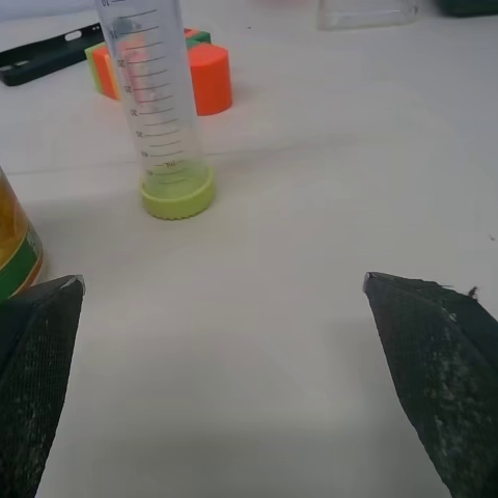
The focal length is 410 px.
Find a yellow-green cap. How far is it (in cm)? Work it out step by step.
Pixel: (180, 200)
Edge pixels: (144, 205), (215, 189)
Size in the image = sqrt((215 - 144)^2 + (205 - 189)^2) = 73 px
Physical size ≈ 3.5 cm
Depth = focal length * physical size / size in the image = 410 * 3.5 / 73 = 19.7 cm
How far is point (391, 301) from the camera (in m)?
0.089
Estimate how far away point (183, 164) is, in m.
0.186
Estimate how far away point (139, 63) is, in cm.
15.6
